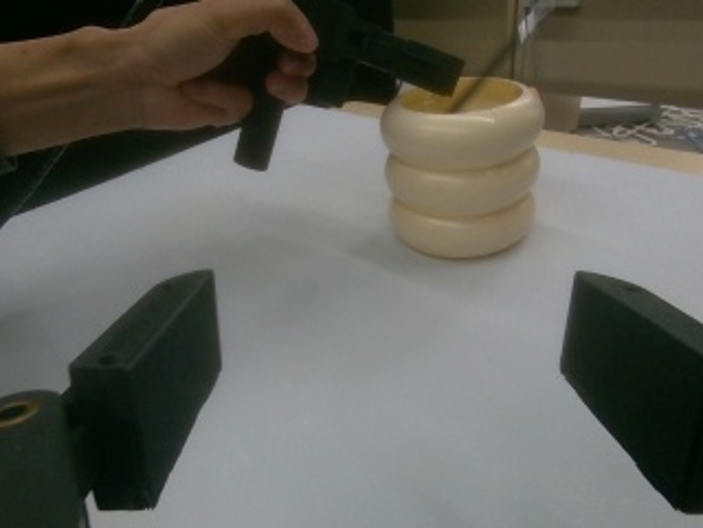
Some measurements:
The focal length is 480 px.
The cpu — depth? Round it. Not in view
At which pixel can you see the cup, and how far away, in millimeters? x=462, y=174, 290 mm
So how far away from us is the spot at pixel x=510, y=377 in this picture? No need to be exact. Around 241 mm
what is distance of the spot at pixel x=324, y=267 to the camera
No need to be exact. Around 342 mm
